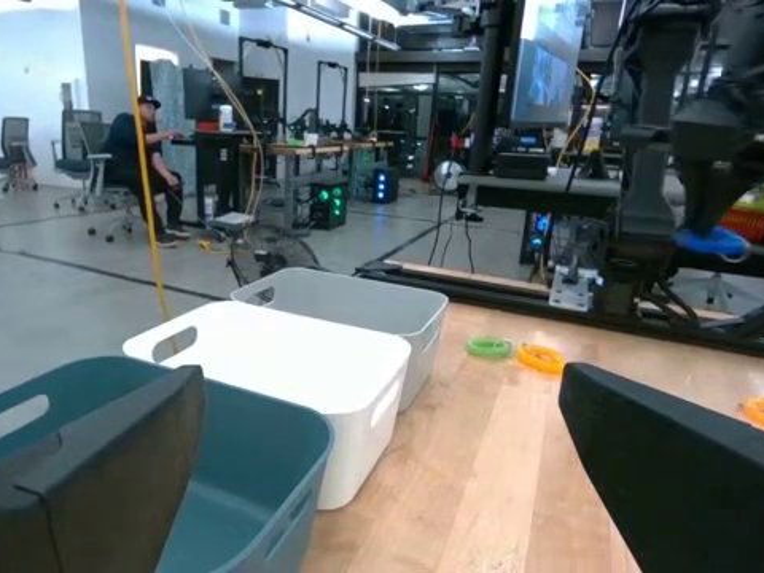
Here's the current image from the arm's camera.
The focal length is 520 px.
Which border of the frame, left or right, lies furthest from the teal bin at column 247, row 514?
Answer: Right
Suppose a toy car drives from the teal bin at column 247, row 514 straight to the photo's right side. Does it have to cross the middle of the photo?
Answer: Yes
